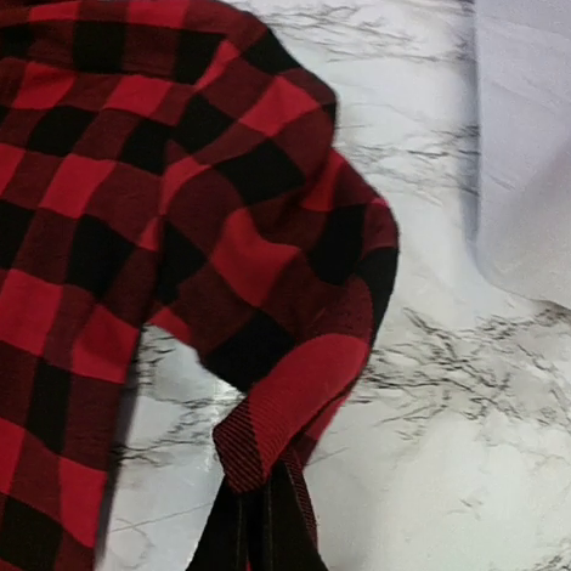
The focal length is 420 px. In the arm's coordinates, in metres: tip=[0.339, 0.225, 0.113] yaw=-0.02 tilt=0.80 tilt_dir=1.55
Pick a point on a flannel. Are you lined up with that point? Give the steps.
Flannel: pixel (90, 169)
Spot straight below the gripper: (241, 456)
Error right in the image: about -0.089 m
Error up in the image: about 0.158 m
Image right, in the arm's axes = (cos(yaw), sin(yaw)) = (cos(-0.02), sin(-0.02)) = (1.000, -0.020)
Image up, in the arm's axes = (-sin(yaw), cos(yaw)) = (0.020, 1.000)
Move = error right * image right + error up * image up = -0.089 * (1.000, -0.020) + 0.158 * (0.020, 1.000) = (-0.086, 0.160) m
Target = tip + move = (0.339, 0.225) + (-0.086, 0.160) = (0.253, 0.385) m
Length of the move = sqrt((-0.086)^2 + 0.160^2) = 0.182 m
Lined up (within 0.02 m)? 0.182 >= 0.02, so no
